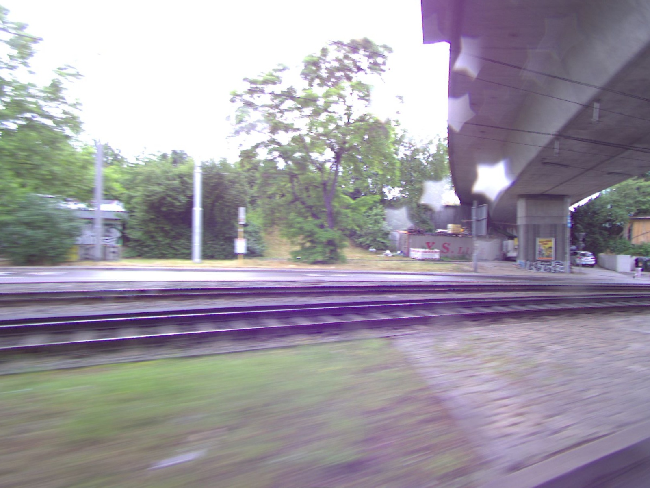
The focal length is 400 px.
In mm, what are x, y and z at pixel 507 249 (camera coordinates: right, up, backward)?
(22011, -695, -48439)

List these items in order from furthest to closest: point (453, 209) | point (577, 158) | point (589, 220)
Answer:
point (453, 209)
point (589, 220)
point (577, 158)

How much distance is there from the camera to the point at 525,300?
11487 mm

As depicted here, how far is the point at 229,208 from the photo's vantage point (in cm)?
3412

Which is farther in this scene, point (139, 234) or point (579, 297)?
point (139, 234)

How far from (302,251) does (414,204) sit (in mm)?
25832

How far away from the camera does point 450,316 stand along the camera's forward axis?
8.57 metres

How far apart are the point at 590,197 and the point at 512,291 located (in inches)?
1985

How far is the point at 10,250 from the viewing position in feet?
62.3

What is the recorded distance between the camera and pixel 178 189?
34.4 metres

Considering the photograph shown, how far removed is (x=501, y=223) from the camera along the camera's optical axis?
218ft

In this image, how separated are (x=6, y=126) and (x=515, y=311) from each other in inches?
993

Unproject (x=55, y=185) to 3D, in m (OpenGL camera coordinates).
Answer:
(-15.08, 3.15, -22.39)

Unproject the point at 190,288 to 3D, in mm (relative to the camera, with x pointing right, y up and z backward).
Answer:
(-4057, -1282, -12049)

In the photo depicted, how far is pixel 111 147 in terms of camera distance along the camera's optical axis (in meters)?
65.4

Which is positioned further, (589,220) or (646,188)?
(589,220)

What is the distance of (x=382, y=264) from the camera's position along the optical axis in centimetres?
2696

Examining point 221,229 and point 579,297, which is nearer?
point 579,297

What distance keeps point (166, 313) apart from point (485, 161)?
32974 mm

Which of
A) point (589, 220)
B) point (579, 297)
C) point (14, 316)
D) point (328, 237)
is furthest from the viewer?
point (589, 220)

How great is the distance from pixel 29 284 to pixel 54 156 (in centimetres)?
1832

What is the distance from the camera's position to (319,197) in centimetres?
3368

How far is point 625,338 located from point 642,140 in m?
16.8
